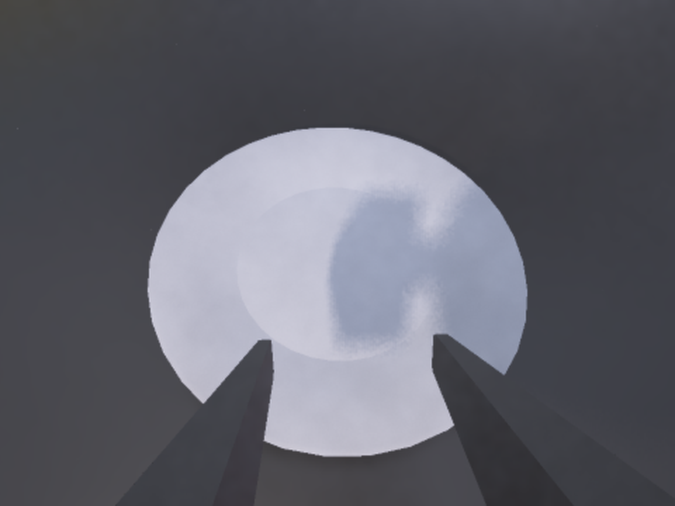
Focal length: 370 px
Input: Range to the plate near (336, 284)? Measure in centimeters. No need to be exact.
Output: Around 25cm.
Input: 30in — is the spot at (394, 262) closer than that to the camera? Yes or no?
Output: yes
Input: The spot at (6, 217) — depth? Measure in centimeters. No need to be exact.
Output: About 27cm from the camera.
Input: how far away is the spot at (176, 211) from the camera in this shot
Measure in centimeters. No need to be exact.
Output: It's about 25cm away.
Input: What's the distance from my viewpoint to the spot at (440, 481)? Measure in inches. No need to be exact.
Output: About 8in.
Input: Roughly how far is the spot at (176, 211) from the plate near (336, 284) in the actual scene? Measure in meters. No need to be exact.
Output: Straight line: 0.12m.
